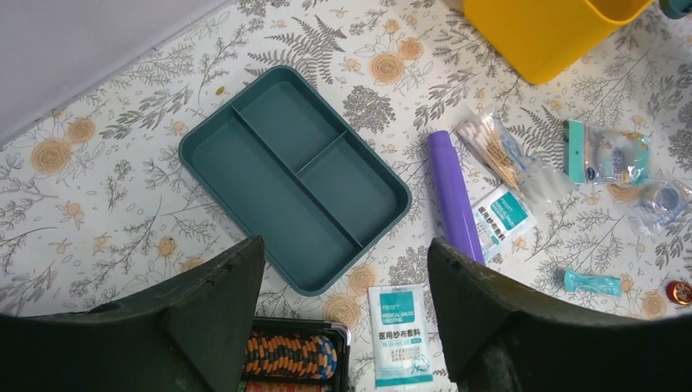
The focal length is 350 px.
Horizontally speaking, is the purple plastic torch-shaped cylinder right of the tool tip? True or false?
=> true
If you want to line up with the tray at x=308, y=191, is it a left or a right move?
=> The tray at x=308, y=191? left.
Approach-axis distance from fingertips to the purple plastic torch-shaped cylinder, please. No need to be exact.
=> Approx. 17 centimetres.
